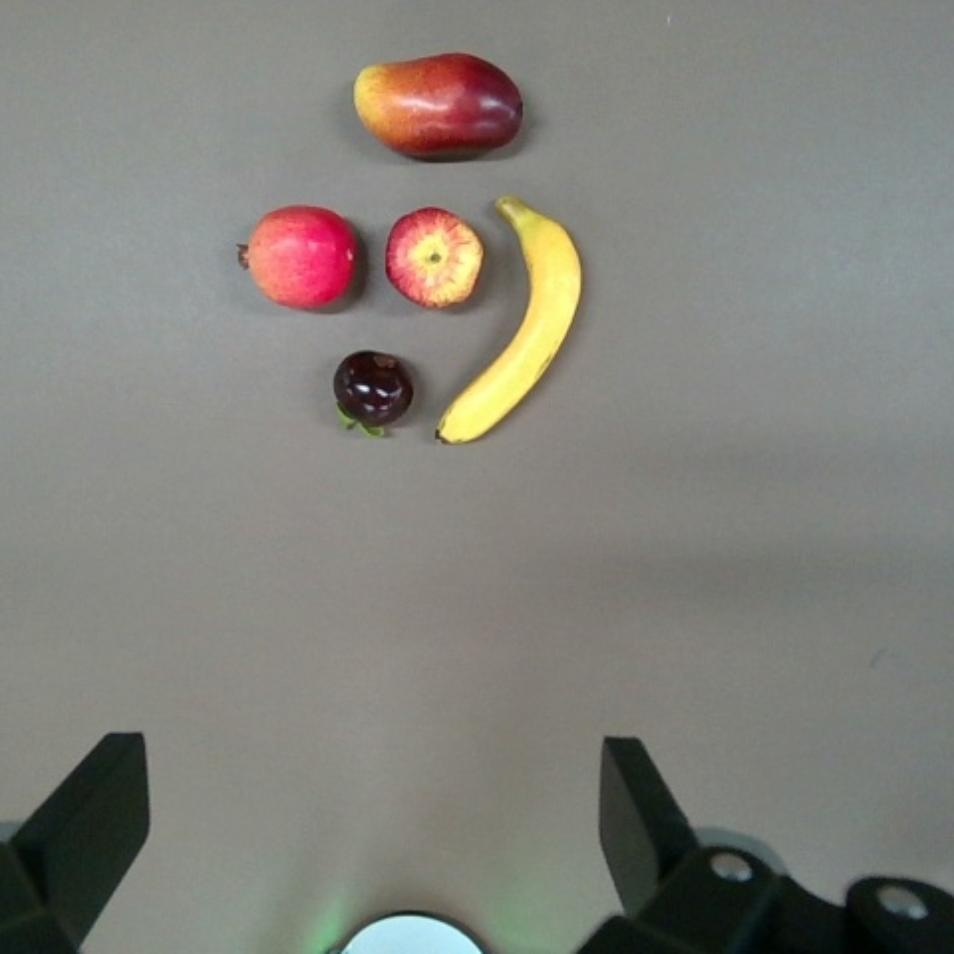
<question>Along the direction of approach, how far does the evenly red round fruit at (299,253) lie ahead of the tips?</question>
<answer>I'd say 397 millimetres.</answer>
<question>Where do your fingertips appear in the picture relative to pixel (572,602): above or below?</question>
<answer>In the picture, the fingertips are below pixel (572,602).</answer>
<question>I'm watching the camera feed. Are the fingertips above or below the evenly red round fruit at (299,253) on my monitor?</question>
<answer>The fingertips appear below the evenly red round fruit at (299,253) in the image.</answer>
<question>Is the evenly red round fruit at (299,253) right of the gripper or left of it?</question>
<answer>For the evenly red round fruit at (299,253), it's left.</answer>
